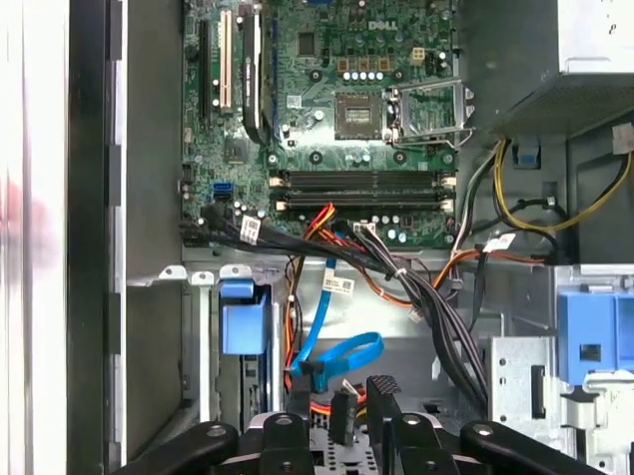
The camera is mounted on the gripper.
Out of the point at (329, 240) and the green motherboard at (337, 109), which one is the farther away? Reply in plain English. Between the point at (329, 240) and the green motherboard at (337, 109), the greater distance from the camera belongs to the green motherboard at (337, 109).
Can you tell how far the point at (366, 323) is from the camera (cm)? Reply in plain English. The point at (366, 323) lies at roughly 36.9 cm from the camera.
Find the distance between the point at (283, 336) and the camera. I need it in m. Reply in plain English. In this image, the depth of the point at (283, 336) is roughly 0.232 m.
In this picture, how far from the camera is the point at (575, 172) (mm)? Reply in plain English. Relative to the camera, the point at (575, 172) sits at a depth of 357 mm.
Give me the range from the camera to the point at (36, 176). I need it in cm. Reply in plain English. The estimated depth of the point at (36, 176) from the camera is 37.5 cm.
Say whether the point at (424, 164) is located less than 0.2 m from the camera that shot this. No.
